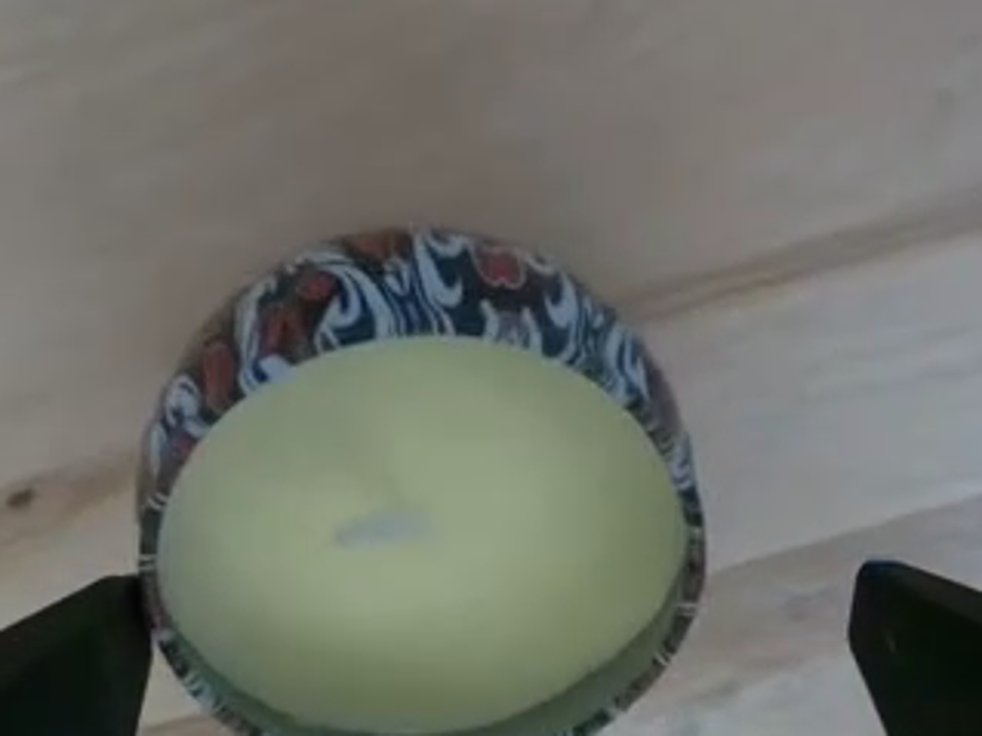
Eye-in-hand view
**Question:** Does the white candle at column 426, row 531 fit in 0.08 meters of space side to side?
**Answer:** yes

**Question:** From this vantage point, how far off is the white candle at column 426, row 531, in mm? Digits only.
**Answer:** 109

